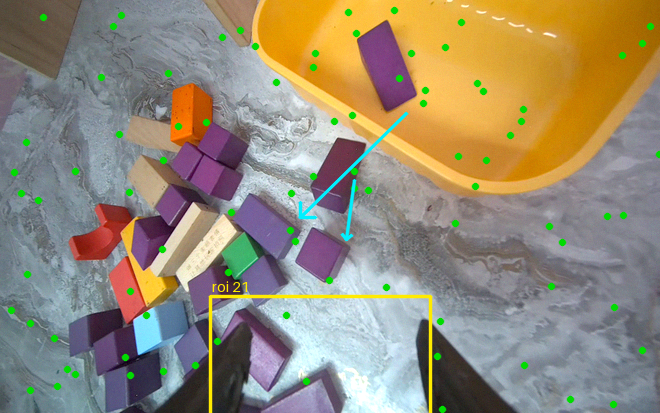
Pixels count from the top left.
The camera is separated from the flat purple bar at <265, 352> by 19 cm.
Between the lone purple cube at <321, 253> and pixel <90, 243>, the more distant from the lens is pixel <90, 243>.
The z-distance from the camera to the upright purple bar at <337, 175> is 20 cm.
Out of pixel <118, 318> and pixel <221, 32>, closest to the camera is pixel <118, 318>.
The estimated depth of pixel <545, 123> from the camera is 17 cm.
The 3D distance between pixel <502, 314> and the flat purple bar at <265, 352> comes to 18 cm.
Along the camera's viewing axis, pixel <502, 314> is 16 cm out.
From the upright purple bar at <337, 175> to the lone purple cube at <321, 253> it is 6 cm.
